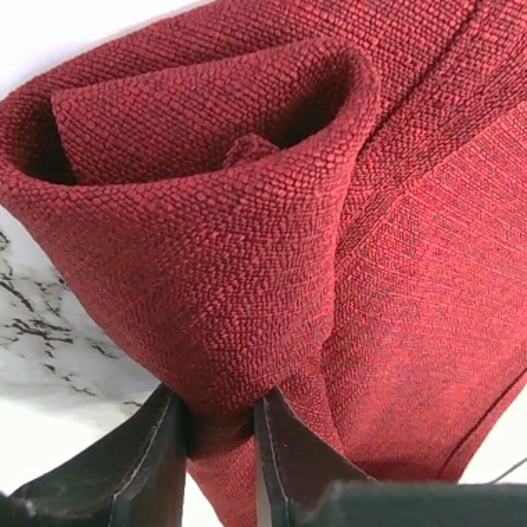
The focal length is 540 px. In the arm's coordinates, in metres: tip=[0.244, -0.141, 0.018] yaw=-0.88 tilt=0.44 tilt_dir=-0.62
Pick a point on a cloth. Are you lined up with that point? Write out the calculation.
Cloth: pixel (203, 151)
Spot straight below the gripper: (211, 368)
Error right in the image ≈ -0.002 m
Error up in the image ≈ 0.071 m
Image right, in the arm's axes = (cos(yaw), sin(yaw)) = (cos(-0.88), sin(-0.88)) = (0.637, -0.771)
Image up, in the arm's axes = (-sin(yaw), cos(yaw)) = (0.771, 0.637)
Move = error right · image right + error up · image up = -0.002 · (0.637, -0.771) + 0.071 · (0.771, 0.637) = (0.053, 0.047) m
New position = tip + move = (0.244, -0.141) + (0.053, 0.047) = (0.297, -0.094) m
Length of the move = √(0.053² + 0.047²) = 0.071 m
Lined up (within 0.02 m)? 0.071 ≥ 0.02, so no
